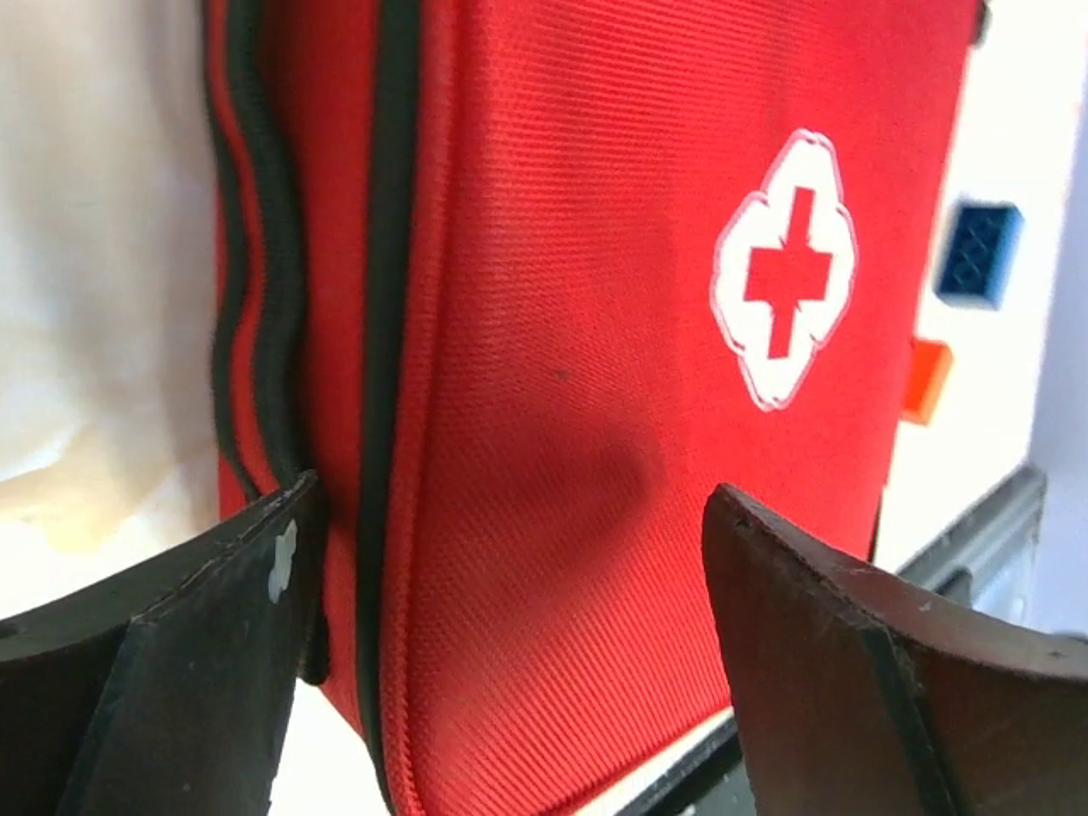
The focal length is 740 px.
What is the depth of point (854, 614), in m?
0.084
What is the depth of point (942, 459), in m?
0.563
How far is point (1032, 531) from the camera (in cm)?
76.8
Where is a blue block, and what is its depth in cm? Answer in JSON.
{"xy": [990, 221], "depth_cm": 47.8}
